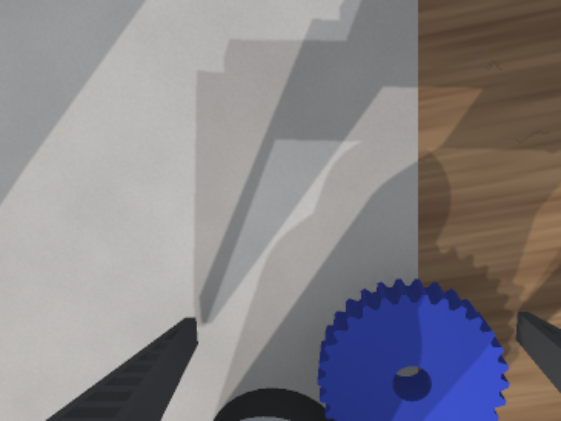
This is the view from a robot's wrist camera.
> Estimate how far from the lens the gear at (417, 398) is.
around 132 millimetres
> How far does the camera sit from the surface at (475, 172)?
around 131 millimetres
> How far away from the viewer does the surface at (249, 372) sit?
around 150 millimetres
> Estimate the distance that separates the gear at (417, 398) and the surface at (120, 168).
around 105 millimetres
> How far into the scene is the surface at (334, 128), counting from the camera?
around 133 millimetres
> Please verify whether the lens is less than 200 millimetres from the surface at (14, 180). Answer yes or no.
yes
